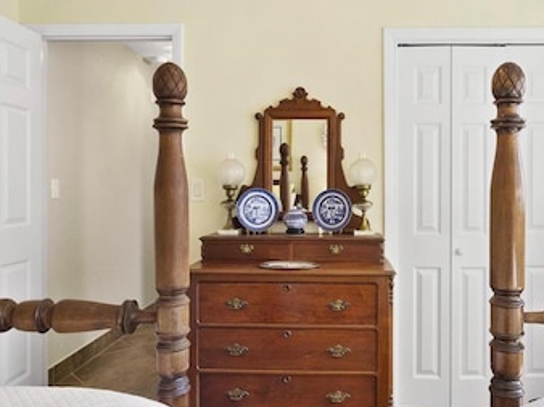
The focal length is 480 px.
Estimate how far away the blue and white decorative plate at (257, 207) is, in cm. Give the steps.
Endpoints: (257, 187), (257, 233)
Actual size ≈ 25.3 cm
Size in pixels = 233 - 187 = 46 px
Depth = focal length * actual size / size in pixels = 480 * 25.3 / 46 = 264.0 cm
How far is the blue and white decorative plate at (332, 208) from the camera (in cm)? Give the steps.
Endpoints: (332, 188), (332, 232)
Actual size ≈ 23.8 cm
Size in pixels = 232 - 188 = 44 px
Depth = focal length * actual size / size in pixels = 480 * 23.8 / 44 = 259.6 cm
